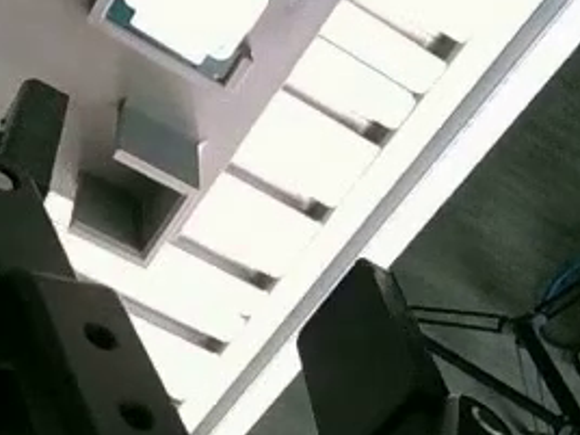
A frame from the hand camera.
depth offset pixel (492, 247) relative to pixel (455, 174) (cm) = 105.2
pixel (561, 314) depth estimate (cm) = 138.4
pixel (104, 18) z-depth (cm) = 29.1
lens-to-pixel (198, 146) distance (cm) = 32.7
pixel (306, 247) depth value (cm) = 36.9
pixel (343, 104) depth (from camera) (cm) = 34.0
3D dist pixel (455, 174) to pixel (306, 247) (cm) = 6.6
